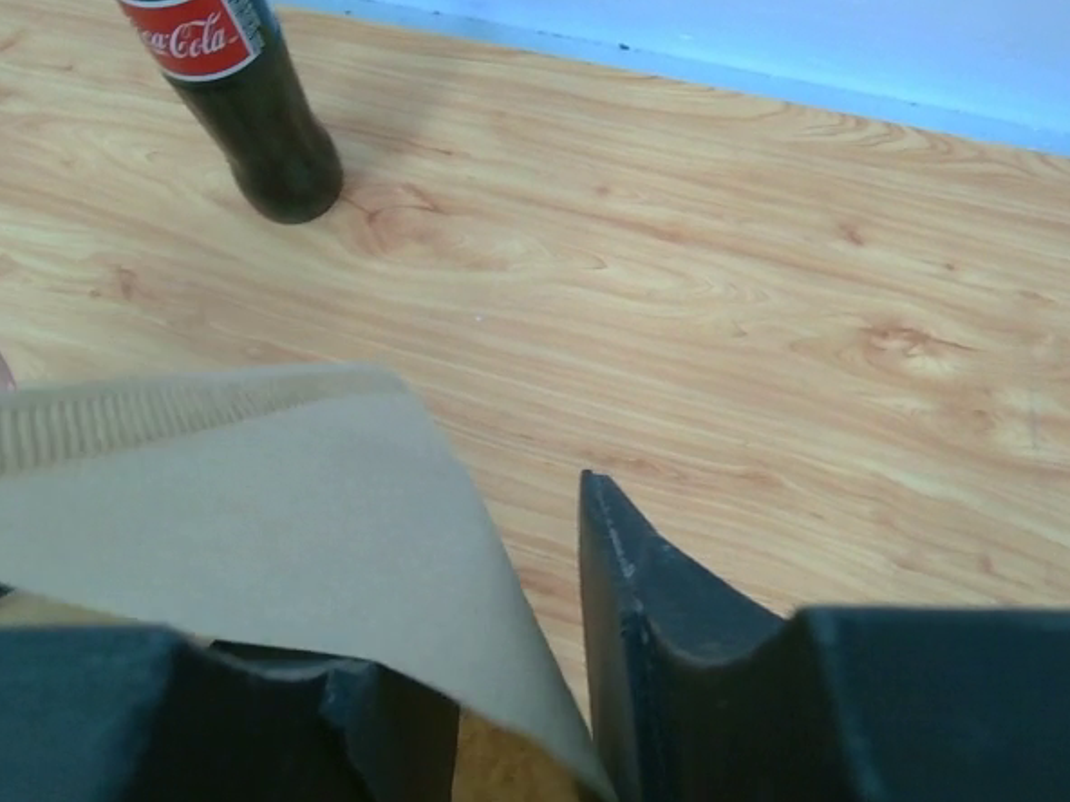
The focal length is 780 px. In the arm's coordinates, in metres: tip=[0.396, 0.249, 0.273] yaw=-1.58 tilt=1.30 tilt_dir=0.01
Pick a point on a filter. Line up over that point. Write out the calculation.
Filter: pixel (203, 510)
Spot straight below the gripper: (555, 644)
Gap right in the picture: about -0.028 m
Gap up in the picture: about -0.020 m, after correcting for the viewing angle (in raw pixels, the point is above the landing spot)
Picture right, in the arm's axes = (cos(yaw), sin(yaw)) = (cos(-1.58), sin(-1.58)) = (-0.009, -1.000)
Picture up, in the arm's axes = (-sin(yaw), cos(yaw)) = (1.000, -0.009)
Move = gap right * picture right + gap up * picture up = -0.028 * (-0.009, -1.000) + (-0.020) * (1.000, -0.009) = (-0.020, 0.028) m
New position = tip + move = (0.396, 0.249) + (-0.020, 0.028) = (0.376, 0.277) m
Length of the move = sqrt((-0.020)^2 + 0.028^2) = 0.034 m
Already lined up (within 0.02 m)? 0.034 >= 0.02, so no
